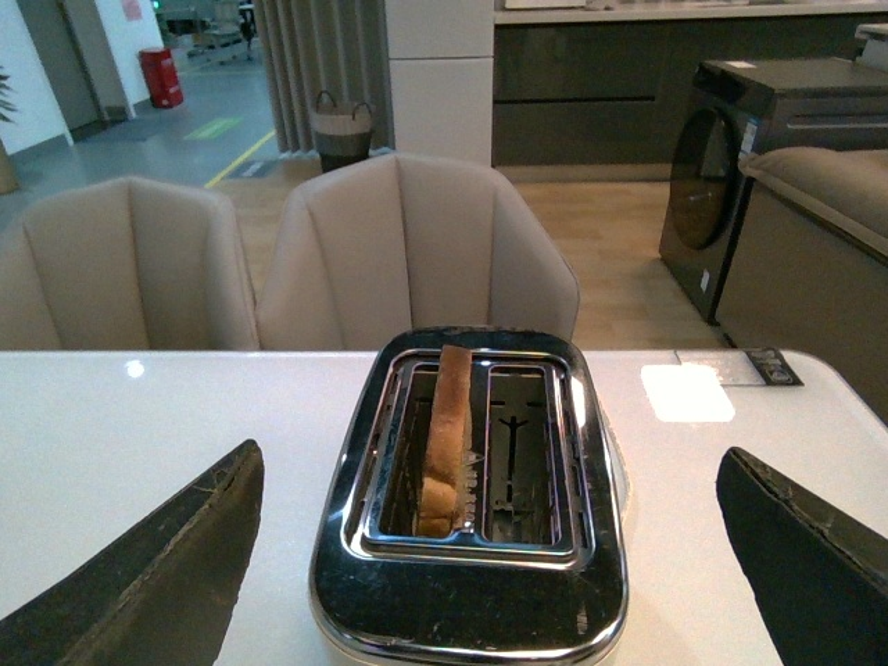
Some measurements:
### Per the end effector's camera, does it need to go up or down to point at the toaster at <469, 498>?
down

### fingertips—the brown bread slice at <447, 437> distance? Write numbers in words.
nineteen centimetres

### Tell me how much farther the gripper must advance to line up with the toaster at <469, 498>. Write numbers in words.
fourteen centimetres

